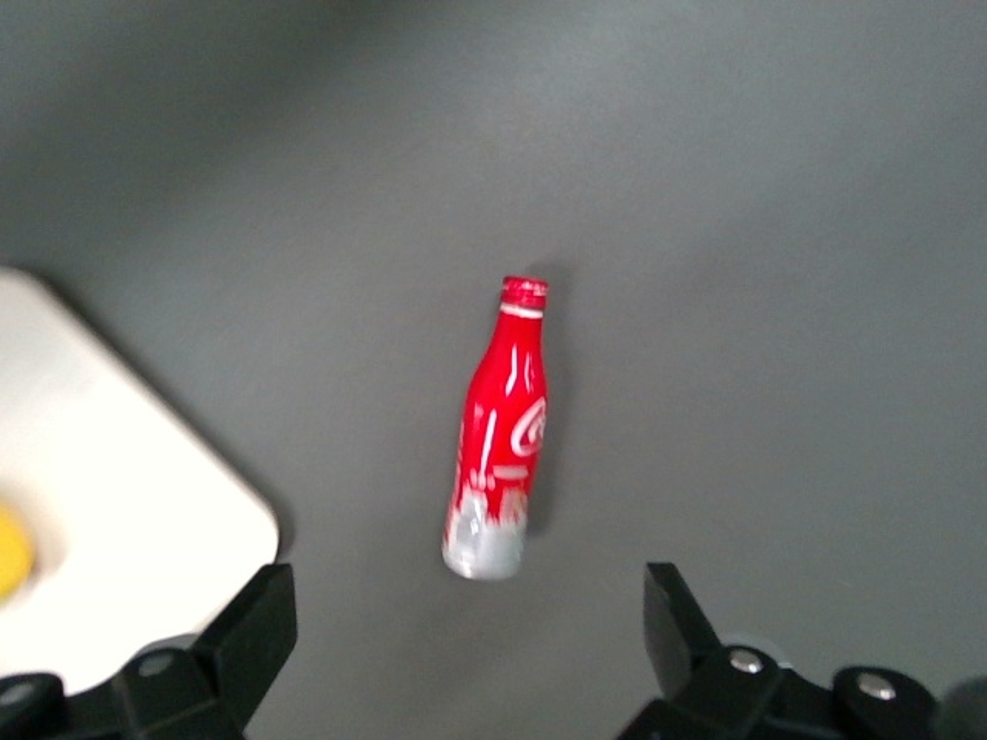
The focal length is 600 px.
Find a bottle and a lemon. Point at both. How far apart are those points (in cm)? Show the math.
Bottle: at (501, 430), depth: about 32.7 cm
Lemon: at (16, 543), depth: about 39.8 cm
Gap across the image: about 33.8 cm
Depth gap = 39.8 - 32.7 = 7.1 cm
Total distance = sqrt(gap across the image^2 + depth gap^2) = sqrt(33.8^2 + 7.1^2) = 34.5 cm
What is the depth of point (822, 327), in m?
0.39
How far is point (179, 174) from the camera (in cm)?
36.6
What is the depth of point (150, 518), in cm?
40.2
